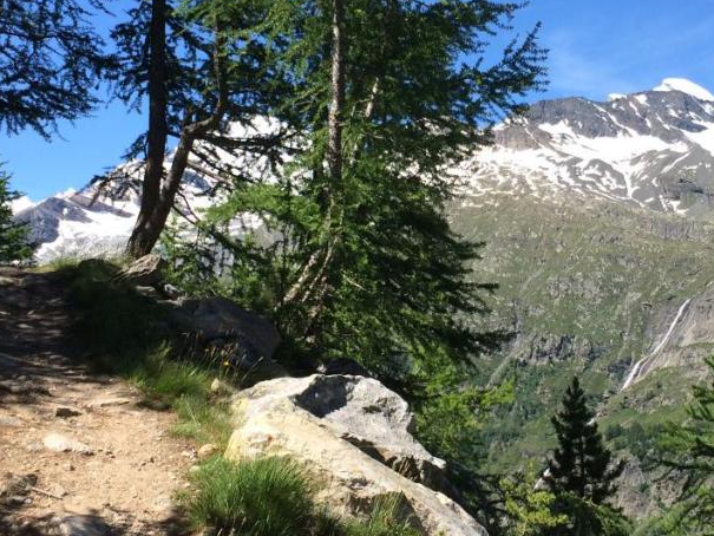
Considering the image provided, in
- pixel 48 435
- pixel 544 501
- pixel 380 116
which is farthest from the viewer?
pixel 544 501

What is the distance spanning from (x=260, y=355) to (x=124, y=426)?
3293mm

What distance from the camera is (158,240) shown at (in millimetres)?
18381

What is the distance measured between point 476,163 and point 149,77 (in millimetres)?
8389

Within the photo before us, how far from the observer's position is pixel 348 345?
1441 centimetres

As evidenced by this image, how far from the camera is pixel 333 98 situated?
13016 millimetres

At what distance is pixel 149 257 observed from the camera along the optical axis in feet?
51.5

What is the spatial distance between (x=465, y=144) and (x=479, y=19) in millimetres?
2145

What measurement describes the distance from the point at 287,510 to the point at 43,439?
9.62 ft

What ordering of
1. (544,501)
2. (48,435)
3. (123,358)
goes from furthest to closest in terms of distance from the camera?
(544,501) → (123,358) → (48,435)

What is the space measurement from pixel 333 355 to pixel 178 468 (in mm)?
5923

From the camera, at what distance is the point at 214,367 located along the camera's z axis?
11780mm

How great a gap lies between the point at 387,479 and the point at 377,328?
19.0 feet

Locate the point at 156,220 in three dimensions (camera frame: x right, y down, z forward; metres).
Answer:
(-4.28, -1.11, 18.85)

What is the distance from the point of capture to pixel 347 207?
12237 mm

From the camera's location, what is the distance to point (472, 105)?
13.9 meters

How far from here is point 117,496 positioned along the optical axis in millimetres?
7770

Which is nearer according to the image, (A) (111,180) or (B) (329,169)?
(B) (329,169)

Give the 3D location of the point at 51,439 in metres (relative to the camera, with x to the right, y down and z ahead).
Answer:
(-2.90, 1.60, 8.80)

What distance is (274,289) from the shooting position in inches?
584

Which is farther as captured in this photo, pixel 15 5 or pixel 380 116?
pixel 15 5

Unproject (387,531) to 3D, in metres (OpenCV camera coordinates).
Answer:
(0.29, 2.18, 7.41)

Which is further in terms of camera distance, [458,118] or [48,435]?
[458,118]
